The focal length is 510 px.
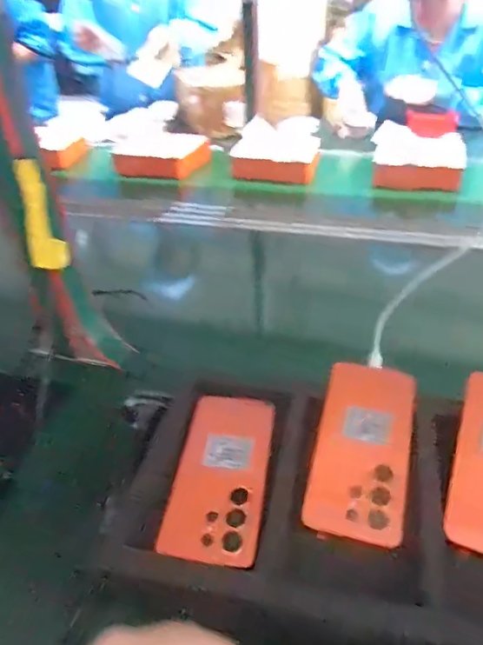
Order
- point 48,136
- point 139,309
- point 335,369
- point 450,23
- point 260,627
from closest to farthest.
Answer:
point 260,627
point 335,369
point 450,23
point 48,136
point 139,309

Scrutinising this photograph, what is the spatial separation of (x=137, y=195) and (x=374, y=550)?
1303mm

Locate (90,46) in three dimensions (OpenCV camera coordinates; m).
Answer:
(-0.488, -0.893, 1.651)

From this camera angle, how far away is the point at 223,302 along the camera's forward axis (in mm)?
2516

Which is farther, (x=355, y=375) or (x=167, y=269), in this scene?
(x=167, y=269)

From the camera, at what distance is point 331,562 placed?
0.40m

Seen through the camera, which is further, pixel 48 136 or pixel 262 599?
pixel 48 136

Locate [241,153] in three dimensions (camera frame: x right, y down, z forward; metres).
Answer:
(-0.001, -0.422, 1.275)

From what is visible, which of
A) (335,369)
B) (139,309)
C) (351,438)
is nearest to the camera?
(351,438)

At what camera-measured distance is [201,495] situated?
42.9 centimetres

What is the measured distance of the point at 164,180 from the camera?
1.51 meters

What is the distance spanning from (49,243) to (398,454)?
1.201 ft

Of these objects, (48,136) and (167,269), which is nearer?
(48,136)

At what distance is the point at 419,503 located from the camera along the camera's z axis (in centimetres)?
40.9

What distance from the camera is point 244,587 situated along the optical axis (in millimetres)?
388

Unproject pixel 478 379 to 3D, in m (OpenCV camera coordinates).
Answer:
(0.224, 0.054, 0.484)

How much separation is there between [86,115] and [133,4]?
40.0 cm

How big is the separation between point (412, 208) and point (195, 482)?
95.5cm

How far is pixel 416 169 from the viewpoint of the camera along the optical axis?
1.15m

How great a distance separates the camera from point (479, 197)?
1.47 metres

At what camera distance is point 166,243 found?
2.33m

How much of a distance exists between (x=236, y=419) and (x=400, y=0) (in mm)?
1498

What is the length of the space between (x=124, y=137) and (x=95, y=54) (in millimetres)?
404
